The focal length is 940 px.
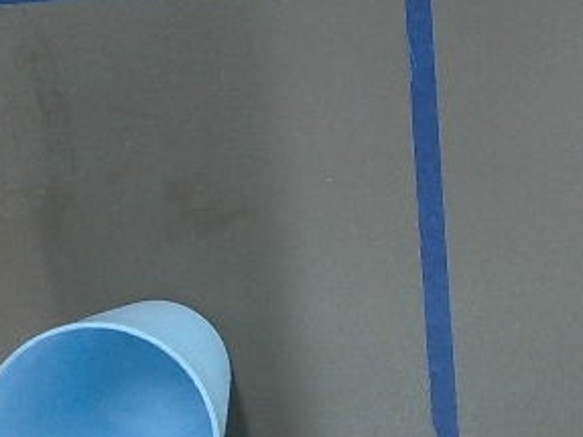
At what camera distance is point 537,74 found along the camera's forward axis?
354mm

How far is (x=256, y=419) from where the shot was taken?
0.382 metres

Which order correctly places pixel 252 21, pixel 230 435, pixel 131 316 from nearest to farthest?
pixel 131 316 < pixel 252 21 < pixel 230 435

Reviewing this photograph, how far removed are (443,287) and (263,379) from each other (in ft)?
0.261

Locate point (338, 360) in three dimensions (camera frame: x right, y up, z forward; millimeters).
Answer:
(19, -55, 375)

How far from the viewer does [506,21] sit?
35.2 cm

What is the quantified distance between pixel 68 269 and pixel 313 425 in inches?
4.52

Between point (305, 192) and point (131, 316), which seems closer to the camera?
point (131, 316)

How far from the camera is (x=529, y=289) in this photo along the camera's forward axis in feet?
1.199

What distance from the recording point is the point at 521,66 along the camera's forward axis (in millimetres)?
354

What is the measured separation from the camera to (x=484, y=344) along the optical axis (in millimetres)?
370

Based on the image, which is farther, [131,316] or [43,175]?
[43,175]

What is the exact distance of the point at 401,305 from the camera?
14.58 inches

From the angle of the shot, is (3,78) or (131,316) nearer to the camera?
(131,316)

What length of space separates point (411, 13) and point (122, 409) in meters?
0.192

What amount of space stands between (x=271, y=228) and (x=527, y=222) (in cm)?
10.0

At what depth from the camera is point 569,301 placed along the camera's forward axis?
1.197 ft

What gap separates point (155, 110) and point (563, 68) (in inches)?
6.28

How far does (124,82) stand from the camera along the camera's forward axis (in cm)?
36.8

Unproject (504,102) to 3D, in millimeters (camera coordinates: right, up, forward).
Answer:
(82, 45, 356)

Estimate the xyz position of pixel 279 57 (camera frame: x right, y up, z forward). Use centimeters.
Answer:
(-0.5, 6.2, 36.1)

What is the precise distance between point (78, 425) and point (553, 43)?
229 mm

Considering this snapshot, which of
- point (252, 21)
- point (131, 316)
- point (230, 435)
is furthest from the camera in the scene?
point (230, 435)
